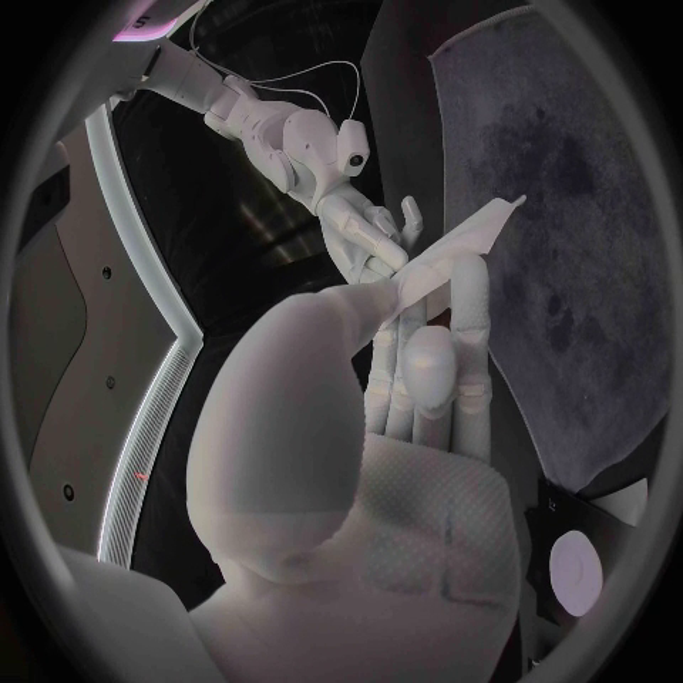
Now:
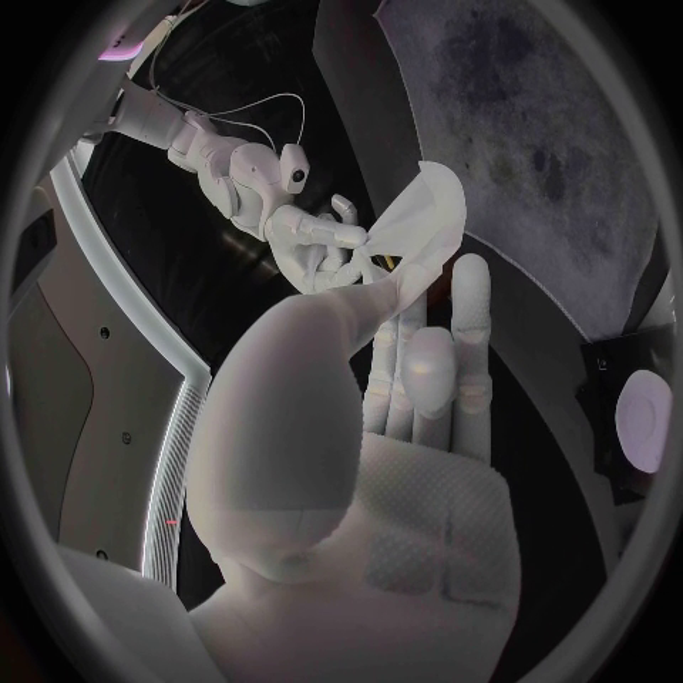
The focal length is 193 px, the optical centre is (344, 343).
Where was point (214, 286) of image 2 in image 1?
[221, 259]
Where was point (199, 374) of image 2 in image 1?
[192, 338]
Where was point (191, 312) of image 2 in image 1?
[195, 276]
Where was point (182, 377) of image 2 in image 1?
[175, 337]
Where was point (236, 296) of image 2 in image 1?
[242, 275]
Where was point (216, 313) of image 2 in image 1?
[219, 285]
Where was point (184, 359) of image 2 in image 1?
[180, 319]
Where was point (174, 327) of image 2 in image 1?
[176, 285]
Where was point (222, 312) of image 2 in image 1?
[225, 286]
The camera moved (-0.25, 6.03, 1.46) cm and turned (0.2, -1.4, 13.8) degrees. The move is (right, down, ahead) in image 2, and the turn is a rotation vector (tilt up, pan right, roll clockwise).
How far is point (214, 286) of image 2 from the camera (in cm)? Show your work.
In image 1: (221, 259)
Lens distortion: too large to triangulate
Depth ≈ 106.7 cm
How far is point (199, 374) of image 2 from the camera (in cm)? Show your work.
In image 1: (192, 338)
Lens distortion: too large to triangulate
Depth ≈ 129.5 cm
